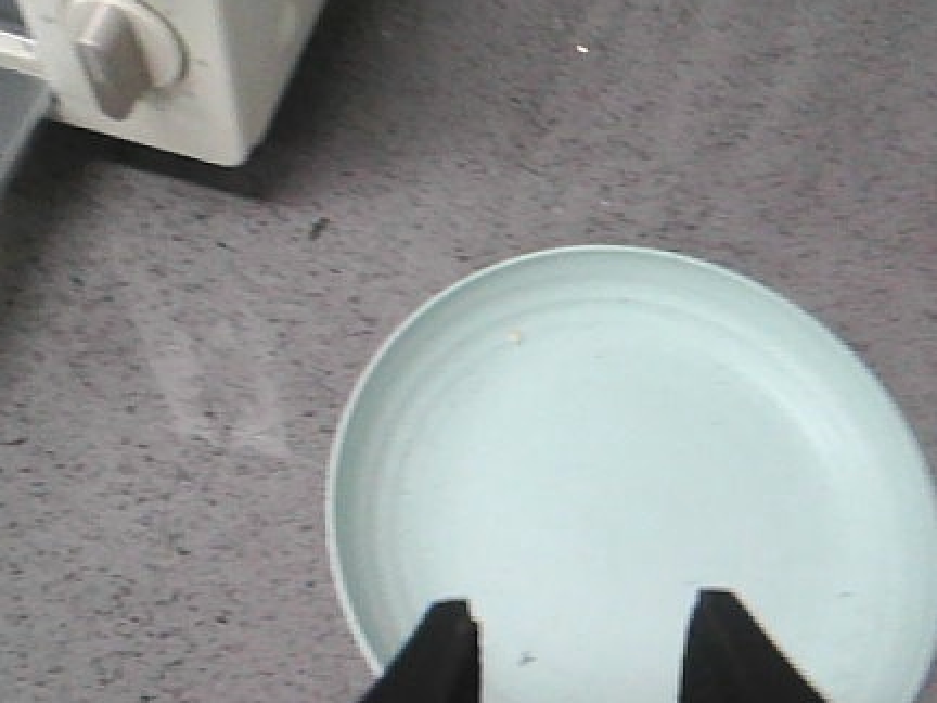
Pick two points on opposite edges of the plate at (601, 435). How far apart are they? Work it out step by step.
True span ≈ 20.2 cm
Opposite edges: (360, 647), (898, 410)
Span in the image = √((898 - 360)² + (647 - 410)²) = 588 px
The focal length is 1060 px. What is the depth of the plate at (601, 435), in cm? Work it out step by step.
Distance = focal length · true span / span in the image = 1060 · 20.2 / 588 = 36.4 cm
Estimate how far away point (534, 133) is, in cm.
45.4
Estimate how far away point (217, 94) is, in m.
0.35
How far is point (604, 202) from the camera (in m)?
0.44
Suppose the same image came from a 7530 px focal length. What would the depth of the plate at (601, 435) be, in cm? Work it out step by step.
Distance = focal length · true span / span in the image = 7530 · 20.2 / 588 = 258.7 cm
